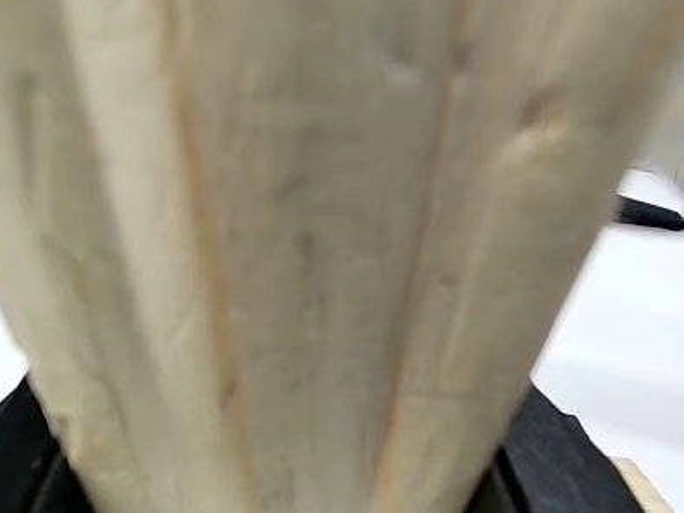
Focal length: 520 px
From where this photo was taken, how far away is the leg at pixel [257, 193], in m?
Close to 0.057 meters.
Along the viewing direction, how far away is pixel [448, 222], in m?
0.061 meters or so.
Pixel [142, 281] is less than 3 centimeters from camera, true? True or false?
False.
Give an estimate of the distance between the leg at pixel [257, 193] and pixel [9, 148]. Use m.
Looks like 0.029 meters.
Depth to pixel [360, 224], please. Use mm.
I'd say 59 millimeters.
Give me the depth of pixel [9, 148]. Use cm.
That's 5.7 centimeters.
